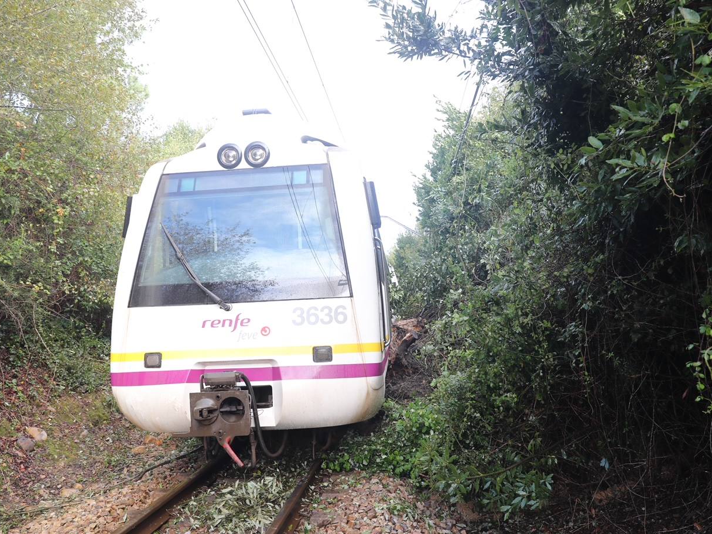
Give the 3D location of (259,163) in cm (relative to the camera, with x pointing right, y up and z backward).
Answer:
(-88, 95, -510)

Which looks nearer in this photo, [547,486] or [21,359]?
[547,486]

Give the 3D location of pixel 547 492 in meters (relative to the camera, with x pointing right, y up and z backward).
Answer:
(1.31, -1.55, -3.73)

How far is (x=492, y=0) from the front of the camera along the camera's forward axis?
386 cm

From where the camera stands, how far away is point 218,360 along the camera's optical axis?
4.54 m

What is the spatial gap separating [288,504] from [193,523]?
0.72 metres

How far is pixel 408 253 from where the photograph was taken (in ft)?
62.6

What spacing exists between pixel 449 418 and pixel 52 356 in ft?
21.4

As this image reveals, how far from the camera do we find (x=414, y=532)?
398cm

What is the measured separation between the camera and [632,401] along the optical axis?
12.0 ft

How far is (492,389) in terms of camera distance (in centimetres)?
464

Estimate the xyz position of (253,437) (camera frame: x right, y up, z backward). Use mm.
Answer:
(-840, -1402, -4567)

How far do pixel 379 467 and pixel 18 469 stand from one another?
4.03 metres

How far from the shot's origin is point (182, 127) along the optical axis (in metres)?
33.0

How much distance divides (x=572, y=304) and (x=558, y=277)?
0.21m

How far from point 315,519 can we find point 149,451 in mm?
3679

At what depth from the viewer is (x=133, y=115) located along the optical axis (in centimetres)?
1338

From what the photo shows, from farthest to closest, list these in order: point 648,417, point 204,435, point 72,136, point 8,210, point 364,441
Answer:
point 72,136 > point 8,210 > point 364,441 > point 204,435 > point 648,417

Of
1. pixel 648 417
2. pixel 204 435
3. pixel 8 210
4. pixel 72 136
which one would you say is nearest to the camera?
pixel 648 417

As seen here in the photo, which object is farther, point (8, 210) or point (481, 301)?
point (8, 210)

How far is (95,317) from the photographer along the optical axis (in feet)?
36.4

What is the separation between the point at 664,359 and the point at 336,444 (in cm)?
338

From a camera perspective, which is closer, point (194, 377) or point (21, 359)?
point (194, 377)
